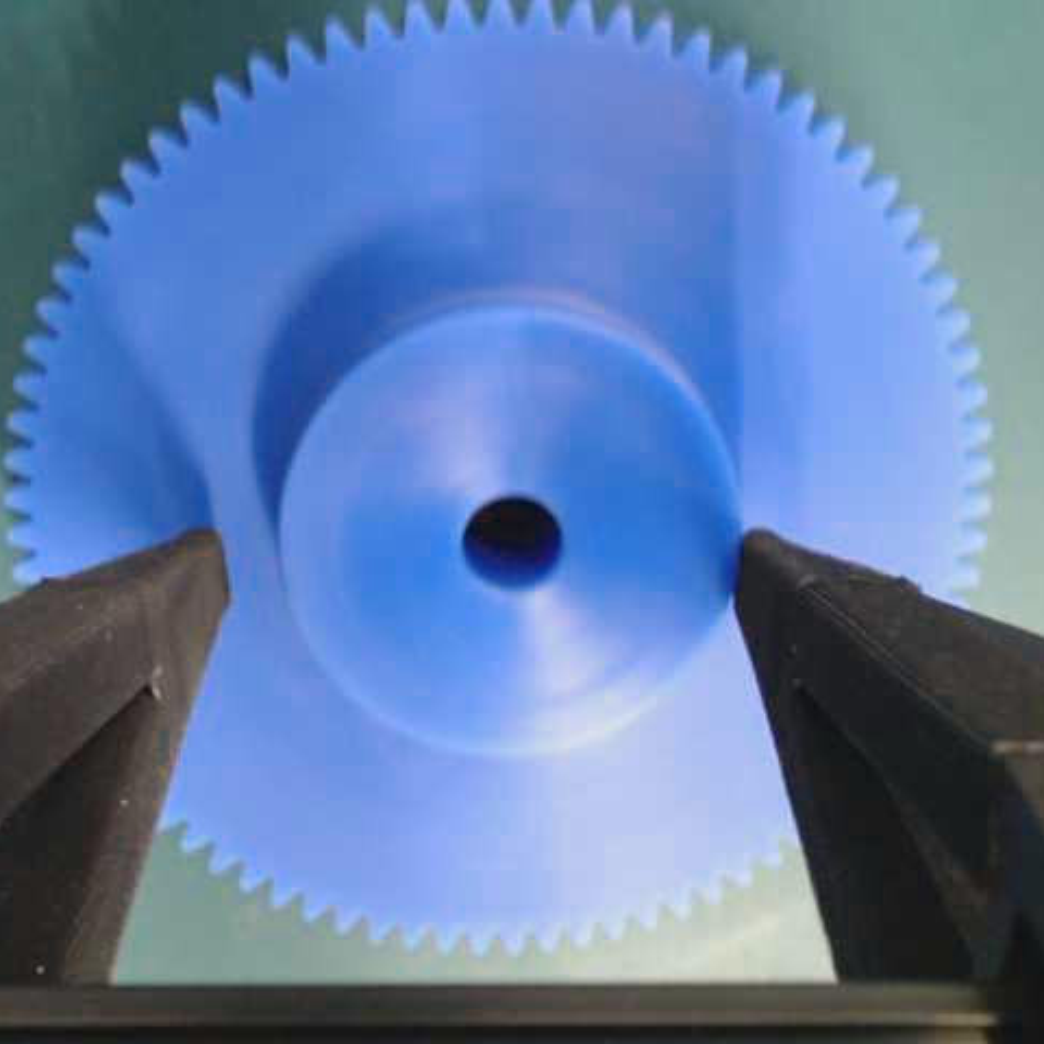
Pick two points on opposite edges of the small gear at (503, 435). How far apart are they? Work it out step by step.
Actual size ≈ 12.3 cm
Edges: (212, 843), (761, 75)
Size in pixels = sqrt((761 - 212)^2 + (843 - 75)^2) = 944 px
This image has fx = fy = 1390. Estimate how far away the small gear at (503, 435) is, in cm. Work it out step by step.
Distance = focal length * actual size / size in pixels = 1390 * 12.3 / 944 = 18.1 cm
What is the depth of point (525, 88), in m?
0.162
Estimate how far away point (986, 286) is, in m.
0.177
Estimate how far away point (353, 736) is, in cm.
18.4
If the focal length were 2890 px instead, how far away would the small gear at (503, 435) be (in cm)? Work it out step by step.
Distance = focal length * actual size / size in pixels = 2890 * 12.3 / 944 = 37.7 cm
